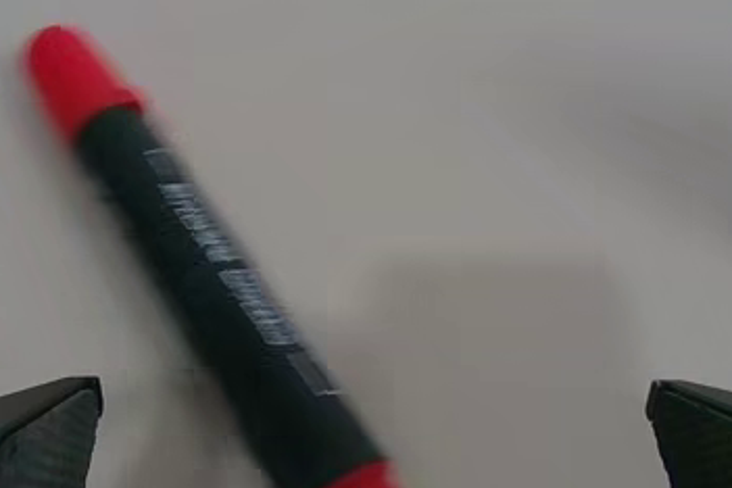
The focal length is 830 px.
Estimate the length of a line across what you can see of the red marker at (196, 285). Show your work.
True span ≈ 1.5 cm
Opposite edges: (168, 304), (244, 253)
Span in pixels = √((244 - 168)² + (304 - 253)²) = 92 px
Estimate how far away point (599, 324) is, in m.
0.145
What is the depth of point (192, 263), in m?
0.136
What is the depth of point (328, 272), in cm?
14.8
